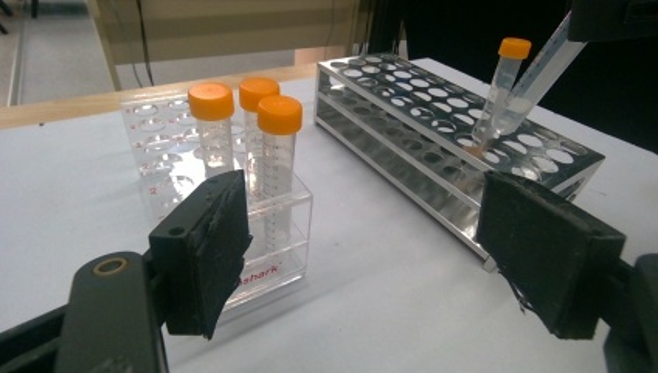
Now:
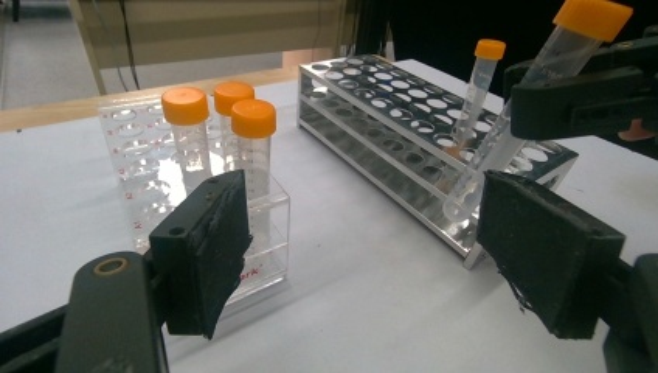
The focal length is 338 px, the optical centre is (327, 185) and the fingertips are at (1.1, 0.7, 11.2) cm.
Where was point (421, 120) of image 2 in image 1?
[442, 120]
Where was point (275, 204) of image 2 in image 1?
[297, 201]
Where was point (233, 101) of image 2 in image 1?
[259, 97]
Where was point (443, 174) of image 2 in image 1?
[462, 174]
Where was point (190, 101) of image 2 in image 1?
[216, 97]
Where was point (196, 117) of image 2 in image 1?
[221, 112]
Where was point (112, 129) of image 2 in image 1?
[135, 124]
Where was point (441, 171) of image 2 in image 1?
[460, 171]
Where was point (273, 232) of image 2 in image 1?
[294, 230]
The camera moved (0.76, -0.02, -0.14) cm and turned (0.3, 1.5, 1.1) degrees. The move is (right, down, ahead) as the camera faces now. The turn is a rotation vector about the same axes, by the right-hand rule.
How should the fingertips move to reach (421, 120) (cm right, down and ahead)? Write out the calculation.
Match in image 1: (442, 120)
Lens distortion: small
With the camera's turn undone = (442, 120) rotated by (-0.3, -1.5, -1.1) degrees = (431, 120)
Disparity in x = 431 - 421 = 10 px
Pixels from centre = 431 - 327 = 104 px
Depth = (focal length * move right - pixels from centre * move ahead) / disparity = (338 * 0.76 - 104 * (-0.14)) / 10 = (256.88 - (-14.56)) / 10 = 271.44 / 10 = 27.1 cm
Right of the camera = (x - centre x) * depth / focal length = (421 - 327) * 27.1 / 338 = 7.5 cm
Down from the camera = (y - centre y) * depth / focal length = (120 - 185) * 27.1 / 338 = -5.2 cm
Offset = (right, down, depth) - fingertips = (7.5, -5.2, 27.1) - (1.1, 0.7, 11.2) = (6.4, -5.9, 15.9) cm
Between the fingers? no
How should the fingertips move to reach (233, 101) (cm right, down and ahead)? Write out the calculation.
Match in image 1: (259, 97)
Lens distortion: small
With the camera's turn undone = (259, 97) rotated by (-0.3, -1.5, -1.1) degrees = (248, 100)
Disparity in x = 248 - 233 = 15 px
Pixels from centre = 248 - 327 = -79 px
Depth = (focal length * move right - pixels from centre * move ahead) / disparity = (338 * 0.76 - (-79) * (-0.14)) / 15 = (256.88 - 11.06) / 15 = 245.82 / 15 = 16.4 cm
Right of the camera = (x - centre x) * depth / focal length = (233 - 327) * 16.4 / 338 = -4.6 cm
Down from the camera = (y - centre y) * depth / focal length = (101 - 185) * 16.4 / 338 = -4.1 cm
Offset = (right, down, depth) - fingertips = (-4.6, -4.1, 16.4) - (1.1, 0.7, 11.2) = (-5.7, -4.8, 5.2) cm
Between the fingers? no
